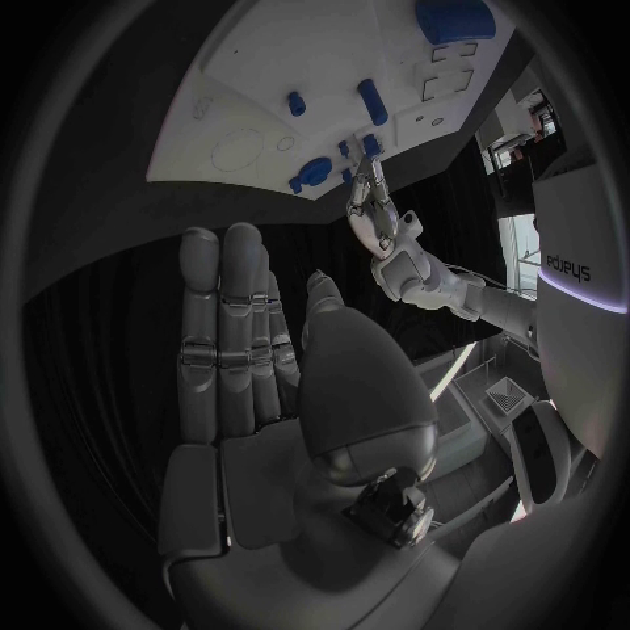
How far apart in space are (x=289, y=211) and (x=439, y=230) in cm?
143.9

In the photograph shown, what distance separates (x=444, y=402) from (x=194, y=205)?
2712 millimetres

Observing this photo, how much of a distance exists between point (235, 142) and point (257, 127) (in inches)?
1.05

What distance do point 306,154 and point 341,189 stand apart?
265mm

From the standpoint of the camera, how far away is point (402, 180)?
21.07 inches

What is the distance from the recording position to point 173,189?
155mm

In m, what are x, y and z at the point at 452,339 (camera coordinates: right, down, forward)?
(1.308, 0.188, 1.317)

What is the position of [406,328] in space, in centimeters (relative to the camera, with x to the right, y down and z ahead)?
(83.8, 10.5, 141.6)

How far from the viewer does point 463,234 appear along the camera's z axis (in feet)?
3.647

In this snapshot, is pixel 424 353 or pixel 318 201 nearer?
pixel 318 201

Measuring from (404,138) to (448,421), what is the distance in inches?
95.24

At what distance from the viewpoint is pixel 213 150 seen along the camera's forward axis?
5.36 inches

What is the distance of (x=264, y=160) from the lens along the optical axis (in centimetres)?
19.8

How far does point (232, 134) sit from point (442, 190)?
1720 mm

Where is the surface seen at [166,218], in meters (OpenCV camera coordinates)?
(-0.212, -0.112, 0.191)

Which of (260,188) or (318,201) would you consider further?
(318,201)

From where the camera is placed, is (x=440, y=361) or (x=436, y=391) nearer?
(x=436, y=391)

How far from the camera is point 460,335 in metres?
1.271

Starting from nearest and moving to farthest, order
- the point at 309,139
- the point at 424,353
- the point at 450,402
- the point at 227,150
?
the point at 227,150
the point at 309,139
the point at 424,353
the point at 450,402

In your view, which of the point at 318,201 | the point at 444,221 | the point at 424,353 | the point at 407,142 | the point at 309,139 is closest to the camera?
the point at 309,139

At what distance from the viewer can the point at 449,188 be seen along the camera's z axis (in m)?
1.063

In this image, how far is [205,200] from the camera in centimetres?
21.5

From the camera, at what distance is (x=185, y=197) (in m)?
0.182
